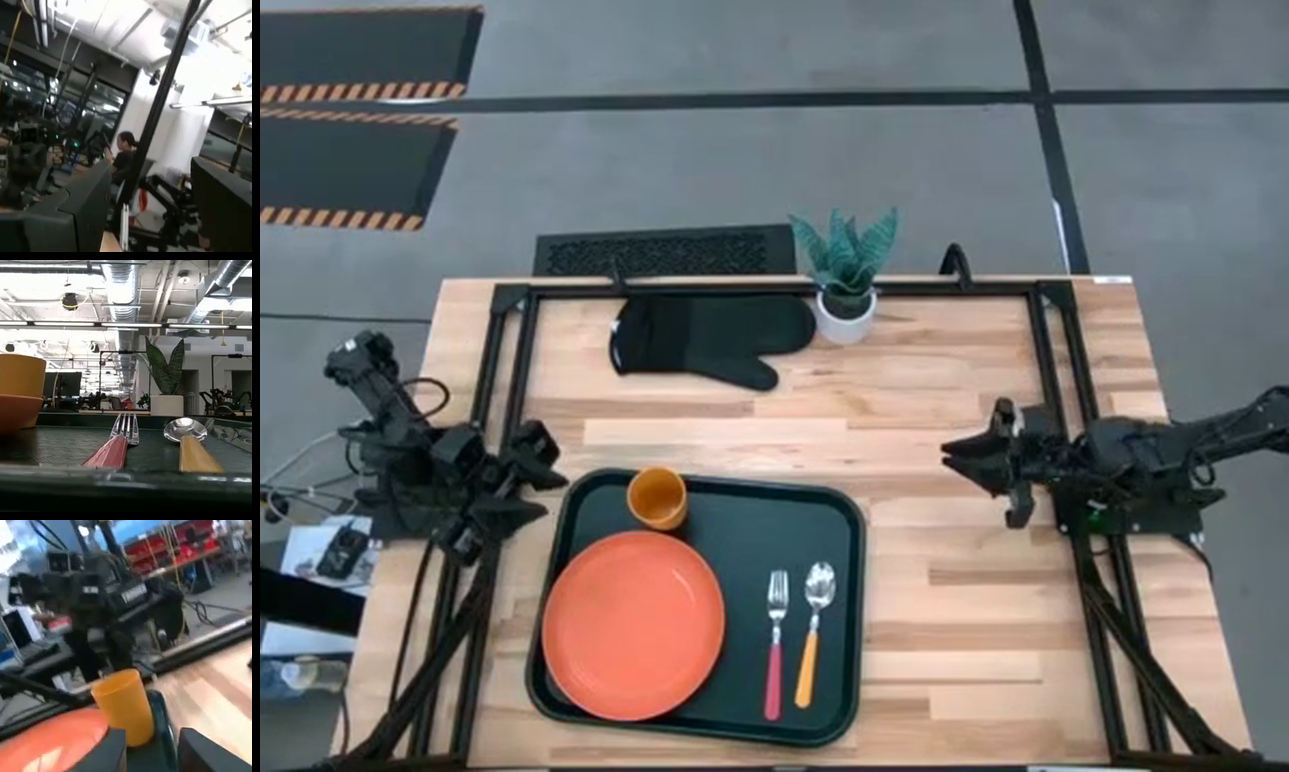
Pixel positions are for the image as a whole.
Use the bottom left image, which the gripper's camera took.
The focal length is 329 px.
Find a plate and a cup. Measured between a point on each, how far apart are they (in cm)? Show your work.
Plate: at (42, 760), depth ≈ 58.4 cm
Cup: at (124, 707), depth ≈ 47.3 cm
Gap in the image plane ≈ 17.7 cm
Depth gap = 58.4 - 47.3 = 11.1 cm
Total distance = sqrt(gap in the image plane^2 + depth gap^2) = sqrt(17.7^2 + 11.1^2) = 20.9 cm
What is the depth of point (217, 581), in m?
4.877
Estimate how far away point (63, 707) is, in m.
0.772
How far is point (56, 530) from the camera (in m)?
1.014
